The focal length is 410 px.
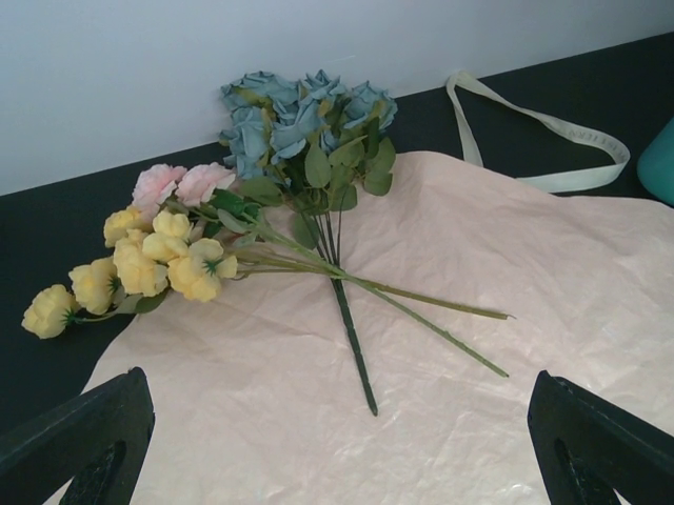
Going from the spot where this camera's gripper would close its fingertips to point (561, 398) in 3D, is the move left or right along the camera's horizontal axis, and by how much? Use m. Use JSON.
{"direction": "right", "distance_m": 0.044}

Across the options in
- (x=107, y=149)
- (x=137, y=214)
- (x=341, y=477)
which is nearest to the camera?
(x=341, y=477)

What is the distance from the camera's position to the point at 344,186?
48.6 centimetres

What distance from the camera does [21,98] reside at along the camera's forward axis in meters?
0.471

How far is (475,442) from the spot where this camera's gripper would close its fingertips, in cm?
31.4

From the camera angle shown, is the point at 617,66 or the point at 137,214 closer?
the point at 137,214

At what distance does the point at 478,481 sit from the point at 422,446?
0.051 m

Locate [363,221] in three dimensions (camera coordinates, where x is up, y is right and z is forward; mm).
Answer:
(41, 31, 492)

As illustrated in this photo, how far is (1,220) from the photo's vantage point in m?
0.543

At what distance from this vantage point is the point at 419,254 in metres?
0.456

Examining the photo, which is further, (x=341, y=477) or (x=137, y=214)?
(x=137, y=214)

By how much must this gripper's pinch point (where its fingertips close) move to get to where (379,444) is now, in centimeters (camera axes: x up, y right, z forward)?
(-13.4, 3.6, 26.6)

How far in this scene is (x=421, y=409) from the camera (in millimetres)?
374

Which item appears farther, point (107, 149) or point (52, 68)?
point (107, 149)

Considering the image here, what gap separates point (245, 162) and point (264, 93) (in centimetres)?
9.8

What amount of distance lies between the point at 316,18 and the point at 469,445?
1.593 ft

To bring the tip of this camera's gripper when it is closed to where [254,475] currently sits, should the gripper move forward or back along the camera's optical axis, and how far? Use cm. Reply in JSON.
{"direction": "forward", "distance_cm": 25.9}

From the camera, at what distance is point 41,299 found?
0.426m

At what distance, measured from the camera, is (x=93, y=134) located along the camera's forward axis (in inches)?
20.82

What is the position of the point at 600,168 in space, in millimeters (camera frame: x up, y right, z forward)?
(103, 314, 487)

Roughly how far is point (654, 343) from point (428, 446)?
23.6cm

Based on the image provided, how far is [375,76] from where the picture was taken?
1.867 ft

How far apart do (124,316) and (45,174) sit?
10.40 inches

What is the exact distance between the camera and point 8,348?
44.3 cm

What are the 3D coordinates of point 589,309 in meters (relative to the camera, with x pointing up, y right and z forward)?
(-0.054, 0.247, 0.402)

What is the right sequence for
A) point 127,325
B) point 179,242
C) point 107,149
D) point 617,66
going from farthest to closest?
point 617,66, point 107,149, point 127,325, point 179,242

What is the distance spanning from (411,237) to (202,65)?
324 millimetres
